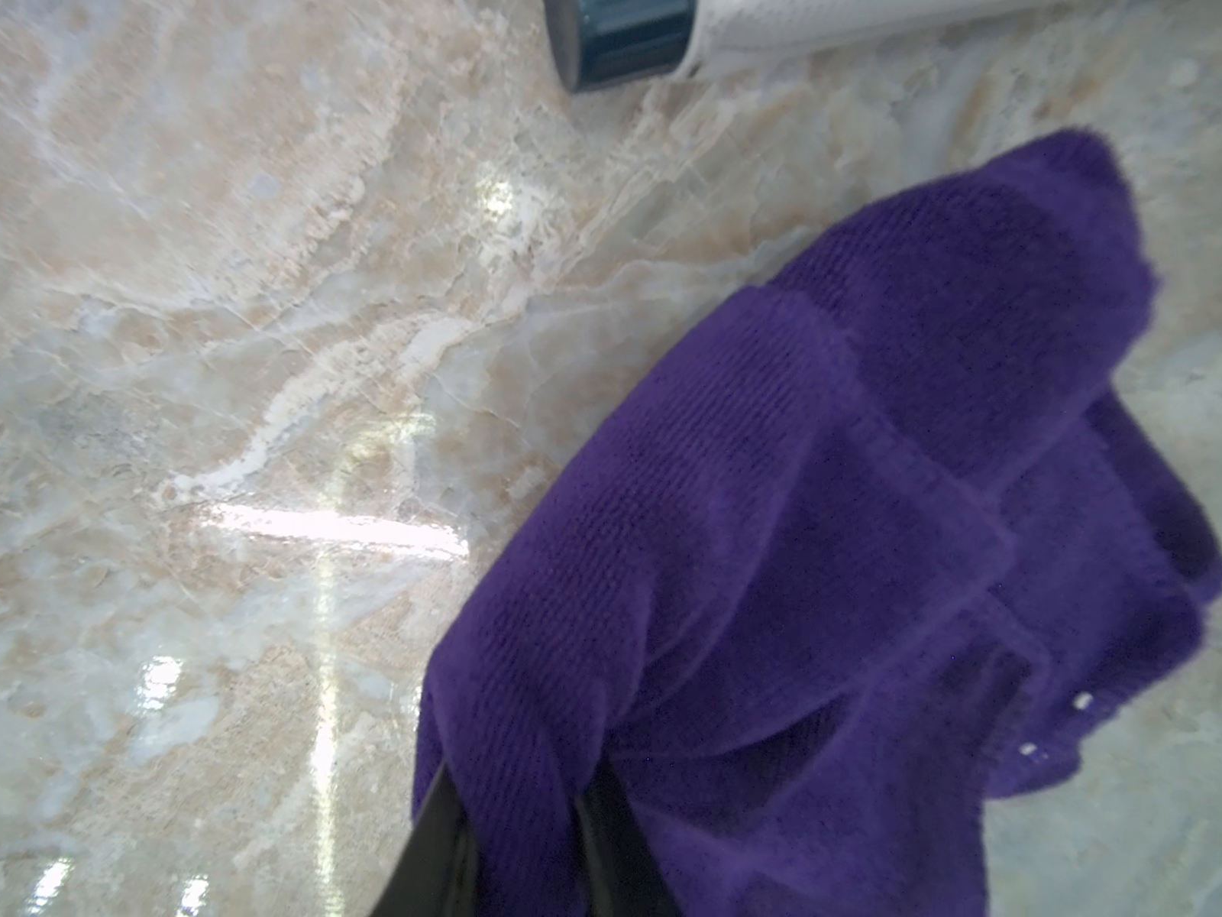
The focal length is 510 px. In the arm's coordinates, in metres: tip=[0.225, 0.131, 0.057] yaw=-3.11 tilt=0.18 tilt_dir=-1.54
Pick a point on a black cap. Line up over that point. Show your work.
Black cap: pixel (613, 40)
Where the gripper would land: (544, 752)
Error right in the image ≈ 0.011 m
Error up in the image ≈ 0.113 m
Image right, in the arm's axes = (cos(yaw), sin(yaw)) = (cos(-3.11), sin(-3.11)) = (-1.000, -0.032)
Image up, in the arm's axes = (-sin(yaw), cos(yaw)) = (0.032, -1.000)
Move = error right × image right + error up × image up = 0.011 × (-1.000, -0.032) + 0.113 × (0.032, -1.000) = (-0.007, -0.113) m
Goal = tip + move = (0.225, 0.131) + (-0.007, -0.113) = (0.218, 0.018) m
Length of the move = √((-0.007)² + (-0.113)²) = 0.113 m
Lined up to begin with (within 0.02 m)? 0.113 ≥ 0.02, so no
